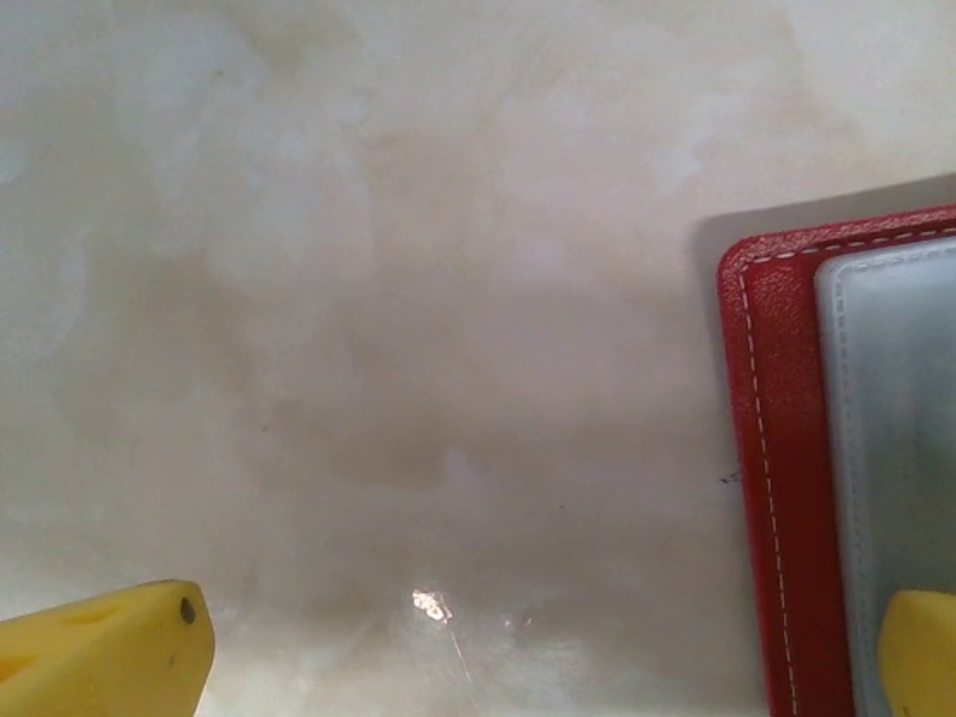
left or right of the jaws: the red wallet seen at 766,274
Right

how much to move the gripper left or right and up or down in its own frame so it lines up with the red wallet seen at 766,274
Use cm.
Right: 3cm; up: 4cm

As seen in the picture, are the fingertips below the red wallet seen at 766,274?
Yes

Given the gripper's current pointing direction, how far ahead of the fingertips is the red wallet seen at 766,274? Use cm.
2cm

